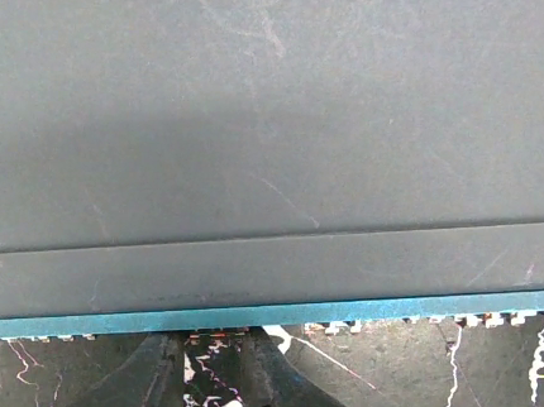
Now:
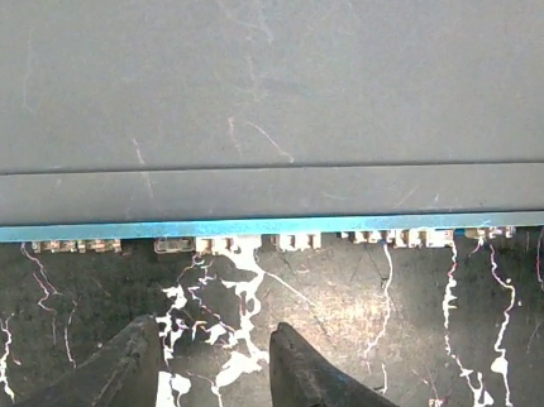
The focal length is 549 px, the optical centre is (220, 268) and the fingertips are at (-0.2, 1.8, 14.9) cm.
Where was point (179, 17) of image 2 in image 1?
[146, 28]
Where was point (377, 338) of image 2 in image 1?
out of view
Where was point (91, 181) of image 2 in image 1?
[42, 262]
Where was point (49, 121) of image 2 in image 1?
out of view
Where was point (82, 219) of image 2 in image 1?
[34, 311]
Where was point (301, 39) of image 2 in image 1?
[327, 49]
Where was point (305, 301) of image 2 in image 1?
[346, 372]
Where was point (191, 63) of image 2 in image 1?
[168, 95]
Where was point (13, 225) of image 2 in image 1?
out of view
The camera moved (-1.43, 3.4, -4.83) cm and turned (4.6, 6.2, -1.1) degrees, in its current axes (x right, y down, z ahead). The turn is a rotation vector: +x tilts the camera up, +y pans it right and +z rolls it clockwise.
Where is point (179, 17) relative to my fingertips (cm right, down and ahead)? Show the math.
Same point in image 1: (146, 28)
Lens distortion: small
Corrected for the turn = (146, 28) rotated by (-4.6, -6.2, 1.1) degrees = (92, 73)
Disparity in x = 92 - 179 = -87 px
Pixels from centre = 92 - 220 = -128 px
Depth = (focal length · move right - pixels from centre · move ahead) / disparity = (549 · (-1.43) - (-128) · (-4.83)) / (-87) = (-785.07 - 618.24) / (-87) = -1403.31 / (-87) = 16.1 cm
Right of the camera = (x - centre x) · depth / focal length = (179 - 220) · 16.1 / 549 = -1.2 cm
Down from the camera = (y - centre y) · depth / focal length = (17 - 268) · 16.1 / 549 = -7.4 cm
From the fingertips = (right, down, depth) - fingertips = (-1.2, -7.4, 16.1) - (-0.2, 1.8, 14.9) = (-1.0, -9.2, 1.2) cm
Would closing now pinch that exact spot? no
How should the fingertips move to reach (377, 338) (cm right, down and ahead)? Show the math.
Same point in image 1: out of view, so can't triangulate
Depth by eye ≈ 22.6 cm
Right of the camera = (x - centre x) · depth / focal length = (377 - 220) · 22.6 / 549 = 6.5 cm
Down from the camera = (y - centre y) · depth / focal length = (338 - 268) · 22.6 / 549 = 2.9 cm
From the fingertips = (right, down, depth) - fingertips = (6.5, 2.9, 22.6) - (-0.2, 1.8, 14.9) = (6.7, 1.1, 7.7) cm
Would closing now pinch that exact spot? no
